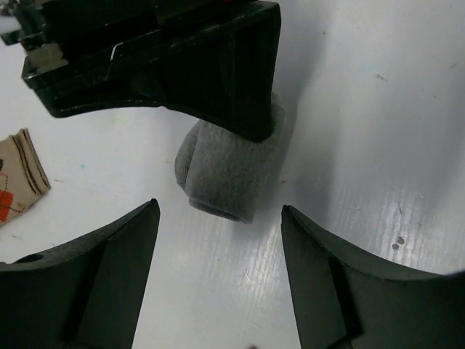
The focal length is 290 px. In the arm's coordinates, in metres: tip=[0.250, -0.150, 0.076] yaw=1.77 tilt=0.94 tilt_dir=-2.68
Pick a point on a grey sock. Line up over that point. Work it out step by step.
Grey sock: at (221, 169)
Going straight down, the gripper lands at: (237, 205)
Offset right in the picture ≈ -0.009 m
Offset up in the picture ≈ 0.023 m
Picture right, in the arm's axes = (cos(yaw), sin(yaw)) = (cos(1.77), sin(1.77)) = (-0.198, 0.980)
Picture up, in the arm's axes = (-sin(yaw), cos(yaw)) = (-0.980, -0.198)
Move = offset right × picture right + offset up × picture up = -0.009 × (-0.198, 0.980) + 0.023 × (-0.980, -0.198) = (-0.021, -0.013) m
New position = tip + move = (0.250, -0.150) + (-0.021, -0.013) = (0.229, -0.163) m
Length of the move = √((-0.021)² + (-0.013)²) = 0.025 m
Lined up before the move (within 0.02 m)? 0.025 ≥ 0.02, so no
